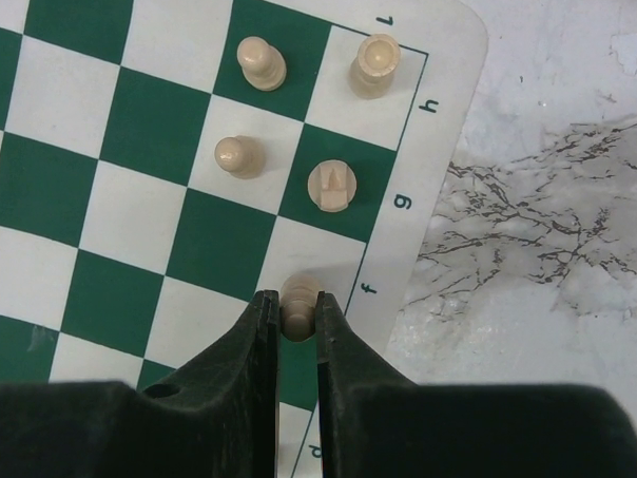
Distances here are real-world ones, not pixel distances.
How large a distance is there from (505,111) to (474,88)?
1.5cm

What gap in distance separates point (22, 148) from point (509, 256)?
19.7 centimetres

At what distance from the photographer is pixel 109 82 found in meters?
0.175

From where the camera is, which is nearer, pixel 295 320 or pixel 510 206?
pixel 295 320

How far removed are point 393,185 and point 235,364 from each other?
11.0 centimetres

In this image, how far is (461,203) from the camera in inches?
7.02

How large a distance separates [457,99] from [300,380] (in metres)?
0.127

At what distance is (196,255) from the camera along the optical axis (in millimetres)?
182

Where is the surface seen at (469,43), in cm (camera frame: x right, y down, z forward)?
(5.6, -7.2, 17.0)

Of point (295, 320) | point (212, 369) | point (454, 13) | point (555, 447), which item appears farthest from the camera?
point (454, 13)

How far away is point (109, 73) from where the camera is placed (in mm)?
174

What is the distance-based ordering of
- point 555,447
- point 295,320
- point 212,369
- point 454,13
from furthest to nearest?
point 454,13 → point 295,320 → point 212,369 → point 555,447

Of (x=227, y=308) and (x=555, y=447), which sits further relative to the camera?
(x=227, y=308)

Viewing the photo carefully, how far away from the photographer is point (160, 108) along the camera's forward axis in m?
0.176

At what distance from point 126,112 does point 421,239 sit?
125mm

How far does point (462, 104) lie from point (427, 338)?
0.092 meters

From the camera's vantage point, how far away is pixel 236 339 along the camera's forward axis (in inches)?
3.96

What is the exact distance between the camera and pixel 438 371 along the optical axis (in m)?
0.187

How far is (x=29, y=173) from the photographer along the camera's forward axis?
180 millimetres

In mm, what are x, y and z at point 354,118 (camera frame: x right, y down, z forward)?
(14, -46, 174)

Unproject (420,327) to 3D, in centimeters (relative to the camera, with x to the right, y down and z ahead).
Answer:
(4.1, 3.6, 18.5)

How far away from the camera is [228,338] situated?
10.2 cm

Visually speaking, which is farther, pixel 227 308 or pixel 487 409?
pixel 227 308
